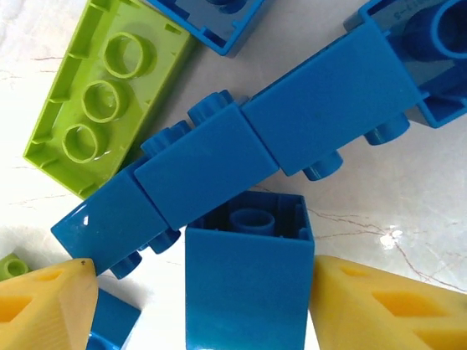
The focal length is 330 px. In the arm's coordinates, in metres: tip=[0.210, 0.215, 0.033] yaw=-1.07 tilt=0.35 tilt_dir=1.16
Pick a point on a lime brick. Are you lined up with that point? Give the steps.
Lime brick: pixel (104, 85)
Going straight down, the gripper lands at: (200, 274)
Error right in the image ≈ -0.034 m
Error up in the image ≈ 0.053 m
Image right, in the arm's axes = (cos(yaw), sin(yaw)) = (cos(-1.07), sin(-1.07)) = (0.480, -0.877)
Image up, in the arm's axes = (-sin(yaw), cos(yaw)) = (0.877, 0.480)
Move = error right × image right + error up × image up = -0.034 × (0.480, -0.877) + 0.053 × (0.877, 0.480) = (0.030, 0.055) m
Goal = tip + move = (0.210, 0.215) + (0.030, 0.055) = (0.240, 0.270) m
Distance to move = √(0.030² + 0.055²) = 0.063 m
Lined up (within 0.02 m)? 0.063 ≥ 0.02, so no
